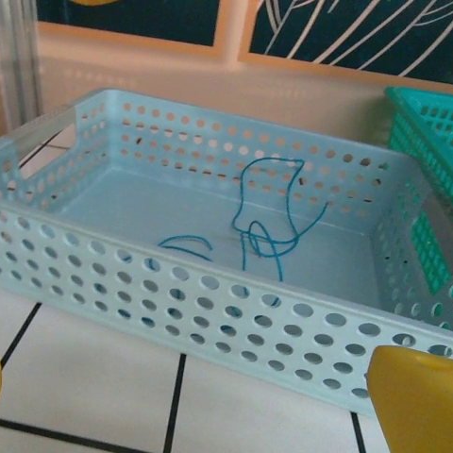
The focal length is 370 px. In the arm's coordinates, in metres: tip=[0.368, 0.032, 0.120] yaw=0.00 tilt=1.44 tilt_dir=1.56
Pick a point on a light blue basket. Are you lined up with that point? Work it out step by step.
Light blue basket: at (19, 222)
Going straight down, the gripper lands: below the image
Gap right in the image ≈ -0.083 m
Gap up in the image ≈ 0.108 m
Image right, in the arm's axes = (cos(yaw), sin(yaw)) = (cos(0.00), sin(0.00)) = (1.000, 0.000)
Image up, in the arm's axes = (-sin(yaw), cos(yaw)) = (0.000, 1.000)
Move = gap right × image right + gap up × image up = -0.083 × (1.000, 0.000) + 0.108 × (0.000, 1.000) = (-0.083, 0.108) m
Target = tip + move = (0.368, 0.032) + (-0.083, 0.108) = (0.285, 0.140) m
Distance to move = √((-0.083)² + 0.108²) = 0.136 m
Lined up (within 0.02 m)? 0.136 ≥ 0.02, so no
